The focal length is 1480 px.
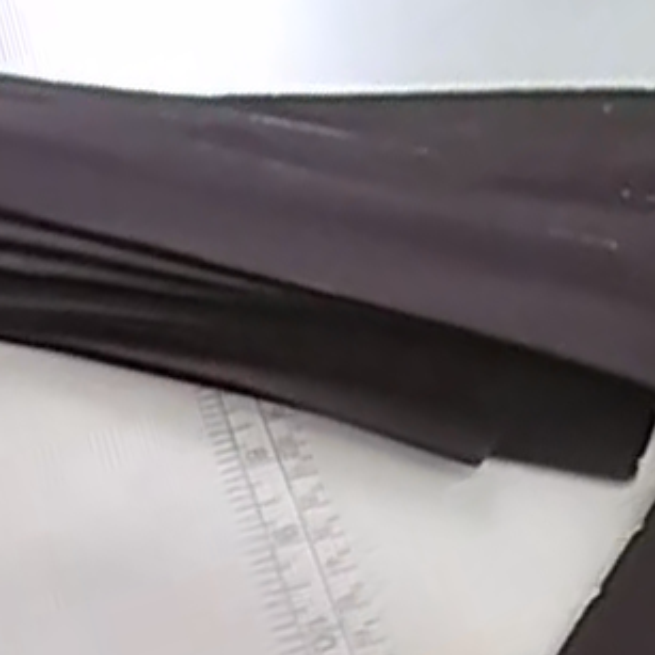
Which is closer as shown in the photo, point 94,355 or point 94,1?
point 94,355

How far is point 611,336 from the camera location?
0.359 meters

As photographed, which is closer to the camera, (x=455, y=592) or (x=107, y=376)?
(x=455, y=592)

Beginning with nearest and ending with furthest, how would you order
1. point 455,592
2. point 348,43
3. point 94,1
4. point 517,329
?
point 455,592
point 517,329
point 94,1
point 348,43

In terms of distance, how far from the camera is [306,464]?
13.74 inches

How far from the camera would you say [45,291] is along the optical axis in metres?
0.376

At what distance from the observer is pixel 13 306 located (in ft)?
1.232

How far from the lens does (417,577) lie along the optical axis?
0.324 meters

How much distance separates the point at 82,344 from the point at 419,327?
8.6 cm

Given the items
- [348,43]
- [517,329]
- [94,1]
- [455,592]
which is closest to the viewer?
[455,592]

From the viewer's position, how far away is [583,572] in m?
0.323

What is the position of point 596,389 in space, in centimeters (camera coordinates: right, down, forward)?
(6.3, 1.5, 35.1)

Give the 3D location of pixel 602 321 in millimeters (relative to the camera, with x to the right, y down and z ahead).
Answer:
(66, -1, 363)

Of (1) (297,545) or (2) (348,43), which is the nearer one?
(1) (297,545)

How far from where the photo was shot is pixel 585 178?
0.417 metres

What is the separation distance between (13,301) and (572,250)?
0.144 m

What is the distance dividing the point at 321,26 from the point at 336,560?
430 mm

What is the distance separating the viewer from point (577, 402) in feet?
1.144

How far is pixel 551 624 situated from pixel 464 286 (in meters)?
0.092

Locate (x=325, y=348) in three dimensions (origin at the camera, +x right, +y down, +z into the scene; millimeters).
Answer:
(-1, 5, 358)

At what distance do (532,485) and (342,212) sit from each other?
9.7cm

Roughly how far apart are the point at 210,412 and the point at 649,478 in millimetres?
104

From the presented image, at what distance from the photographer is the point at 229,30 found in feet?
2.318
